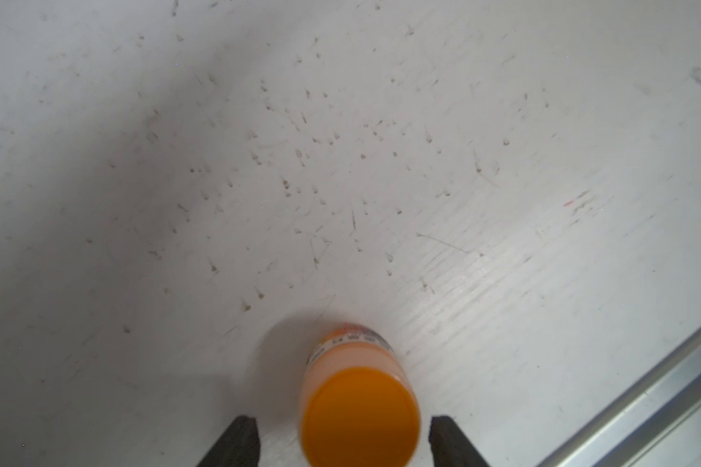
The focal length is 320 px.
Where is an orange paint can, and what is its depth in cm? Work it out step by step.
Pixel: (359, 429)
Opposite edges: (298, 405), (419, 407)
Apparent size = √((419 - 298)² + (407 - 405)²) = 121 px
Actual size ≈ 3.3 cm
Depth = focal length · actual size / apparent size = 320 · 3.3 / 121 = 8.7 cm
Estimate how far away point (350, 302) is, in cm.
11.7
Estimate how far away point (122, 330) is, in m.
0.114
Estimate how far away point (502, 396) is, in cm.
12.0
